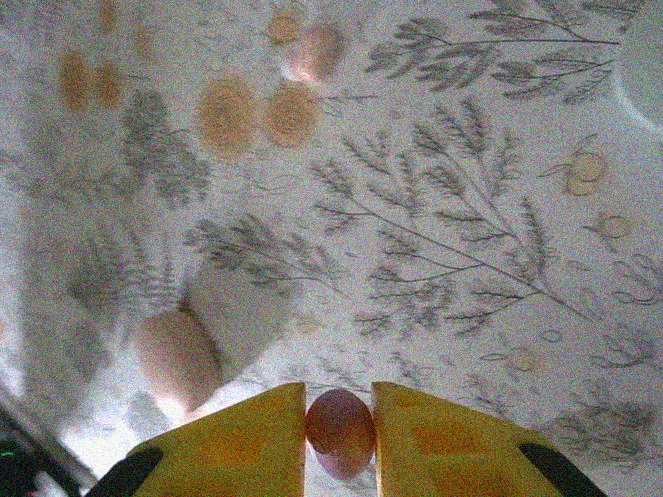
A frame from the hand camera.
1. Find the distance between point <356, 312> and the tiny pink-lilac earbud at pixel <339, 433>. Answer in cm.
9.5
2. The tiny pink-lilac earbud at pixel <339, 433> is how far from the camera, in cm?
8.7
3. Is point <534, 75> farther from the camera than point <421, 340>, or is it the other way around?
point <421, 340>
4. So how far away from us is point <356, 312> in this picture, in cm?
18.0
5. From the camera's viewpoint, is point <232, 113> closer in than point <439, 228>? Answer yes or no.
No
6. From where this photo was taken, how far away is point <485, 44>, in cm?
13.6
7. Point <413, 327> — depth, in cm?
16.7
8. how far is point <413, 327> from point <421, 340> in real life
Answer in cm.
0.6
